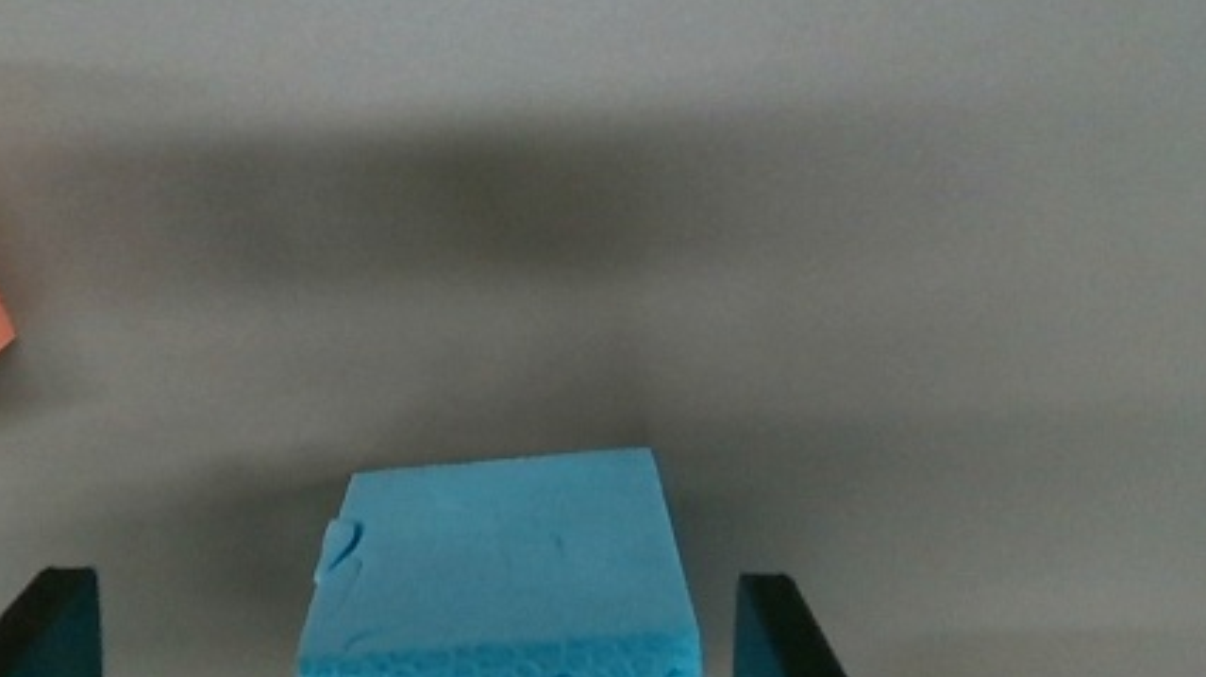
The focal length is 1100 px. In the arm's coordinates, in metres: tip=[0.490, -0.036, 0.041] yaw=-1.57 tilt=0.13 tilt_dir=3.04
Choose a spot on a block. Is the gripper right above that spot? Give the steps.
Block: pixel (496, 647)
Going straight down, the gripper lands at: (421, 600)
Offset right in the picture ~ 0.011 m
Offset up in the picture ~ 0.001 m
Picture right, in the arm's axes = (cos(yaw), sin(yaw)) = (cos(-1.57), sin(-1.57)) = (0.001, -1.000)
Picture up, in the arm's axes = (-sin(yaw), cos(yaw)) = (1.000, 0.001)
Move = offset right * picture right + offset up * picture up = 0.011 * (0.001, -1.000) + 0.001 * (1.000, 0.001) = (0.001, -0.011) m
New position = tip + move = (0.490, -0.036) + (0.001, -0.011) = (0.491, -0.047) m
Length of the move = sqrt(0.001**2 + (-0.011)**2) = 0.011 m
Lined up (within 0.02 m)? 0.011 < 0.02, so yes
